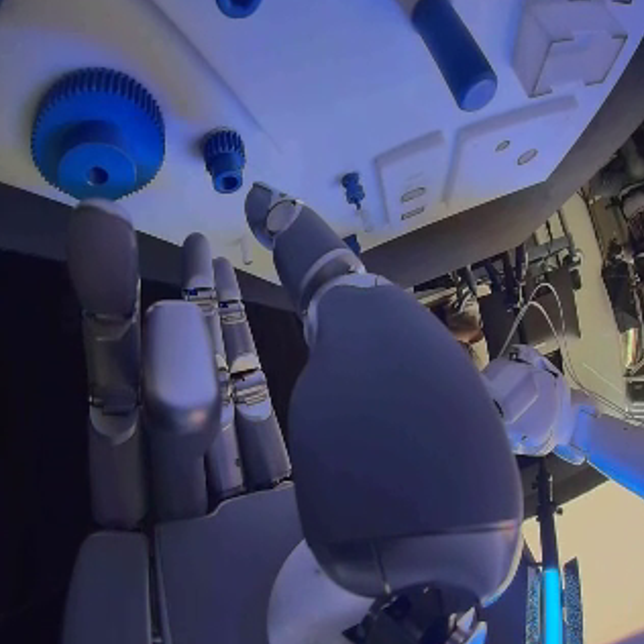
<question>Tell me whether the small gear at (227,155) is closer to the camera than the surface at (186,84). Reply YES or NO.</question>
<answer>NO</answer>
<question>Would the surface at (200,141) be more than 20 cm from the camera in this shot? Reply YES or NO.</question>
<answer>NO</answer>
<question>Tell me the distance from the camera to the surface at (278,25). [cm] No need to be exact. Reply in plain English.</question>
<answer>It's roughly 7 cm from the lens.</answer>
<question>Would the surface at (104,168) be more than 20 cm from the camera in this shot? Reply YES or NO.</question>
<answer>NO</answer>
<question>How far from the camera would you say the surface at (82,192) is, in cm? No need to be exact. Reply in plain English.</question>
<answer>Maybe 9 cm.</answer>
<question>Need the closer of the surface at (231,82) and the surface at (445,90) to the camera. Reply in plain English.</question>
<answer>The surface at (231,82) is closer to the camera.</answer>
<question>Using depth, how far is the surface at (231,82) from the small gear at (227,155), in cm? No need to be exact. Reply in plain English.</question>
<answer>I get 4 cm.</answer>
